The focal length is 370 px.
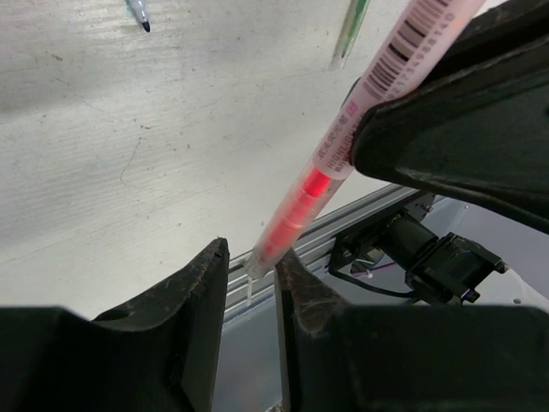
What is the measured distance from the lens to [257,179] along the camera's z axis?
29.8 cm

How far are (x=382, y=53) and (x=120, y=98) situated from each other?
0.538 feet

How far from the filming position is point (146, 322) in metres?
0.068

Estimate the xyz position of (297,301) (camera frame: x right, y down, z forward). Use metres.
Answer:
(0.005, 0.022, 0.084)

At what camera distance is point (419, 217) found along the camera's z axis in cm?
56.8

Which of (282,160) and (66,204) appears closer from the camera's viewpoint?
(66,204)

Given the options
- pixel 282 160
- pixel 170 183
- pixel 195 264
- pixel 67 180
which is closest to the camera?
pixel 195 264

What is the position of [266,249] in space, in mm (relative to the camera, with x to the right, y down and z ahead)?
(-3, 13, 109)

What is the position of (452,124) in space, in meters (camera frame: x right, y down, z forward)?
(0.032, -0.015, 0.067)

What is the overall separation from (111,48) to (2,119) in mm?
60

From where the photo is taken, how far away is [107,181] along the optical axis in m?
0.215

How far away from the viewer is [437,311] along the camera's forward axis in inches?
1.37

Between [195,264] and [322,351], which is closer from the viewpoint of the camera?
[322,351]

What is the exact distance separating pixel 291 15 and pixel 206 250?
166 millimetres

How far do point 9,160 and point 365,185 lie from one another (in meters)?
0.337

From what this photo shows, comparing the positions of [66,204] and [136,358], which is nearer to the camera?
[136,358]

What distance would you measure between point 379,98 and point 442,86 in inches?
0.42

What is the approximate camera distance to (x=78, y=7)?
15.6 cm

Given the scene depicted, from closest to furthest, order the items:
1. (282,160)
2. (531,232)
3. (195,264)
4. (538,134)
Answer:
(538,134) → (195,264) → (282,160) → (531,232)

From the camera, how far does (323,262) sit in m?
0.479

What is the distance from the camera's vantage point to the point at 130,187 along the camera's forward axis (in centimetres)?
22.8

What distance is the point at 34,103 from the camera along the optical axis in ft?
0.548

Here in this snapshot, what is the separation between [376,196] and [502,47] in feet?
1.285
